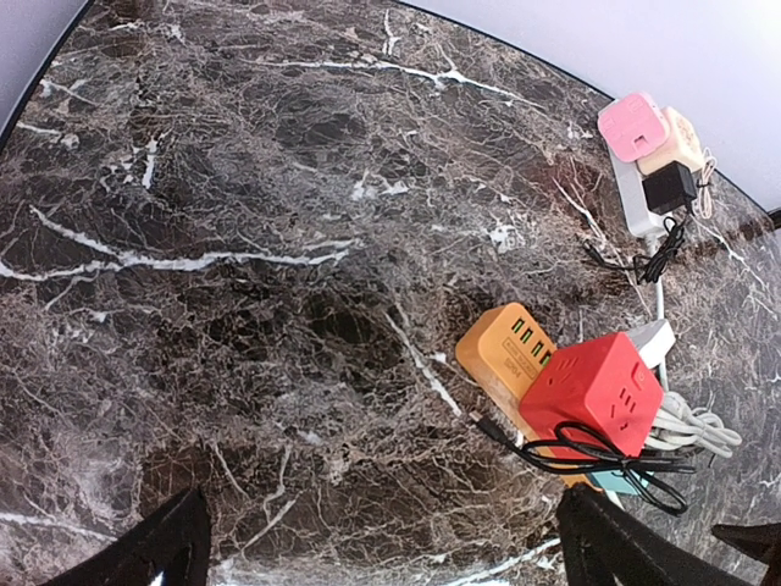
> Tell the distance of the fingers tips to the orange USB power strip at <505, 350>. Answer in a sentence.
The distance from the fingertips to the orange USB power strip at <505, 350> is 17.5 centimeters.
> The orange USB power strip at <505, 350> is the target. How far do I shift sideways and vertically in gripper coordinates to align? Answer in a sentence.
In the gripper frame, pointing the fingers straight at the orange USB power strip at <505, 350> calls for a shift of 7.4 centimeters to the right and 4.6 centimeters down.
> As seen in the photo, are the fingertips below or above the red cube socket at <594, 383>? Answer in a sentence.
The fingertips appear below the red cube socket at <594, 383> in the photo.
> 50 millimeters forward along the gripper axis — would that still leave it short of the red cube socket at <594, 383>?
Yep.
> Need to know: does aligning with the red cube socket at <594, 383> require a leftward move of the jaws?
Nope.
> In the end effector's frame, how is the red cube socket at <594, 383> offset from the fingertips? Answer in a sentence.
Measured from the fingertips in the gripper's own frame, the red cube socket at <594, 383> lies 11.1 centimeters to the right, 3.8 centimeters down and 10.2 centimeters forward.
